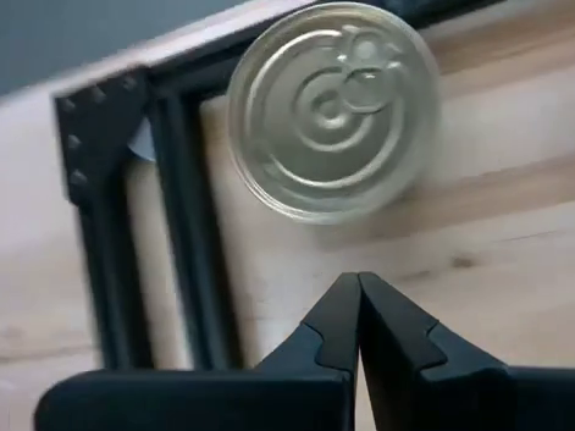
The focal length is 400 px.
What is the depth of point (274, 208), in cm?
16.6
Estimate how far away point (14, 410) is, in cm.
24.3
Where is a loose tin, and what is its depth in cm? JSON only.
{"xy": [332, 110], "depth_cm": 16.2}
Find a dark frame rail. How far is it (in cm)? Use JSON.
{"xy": [181, 232], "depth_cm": 20.7}
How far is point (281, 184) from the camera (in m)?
0.17
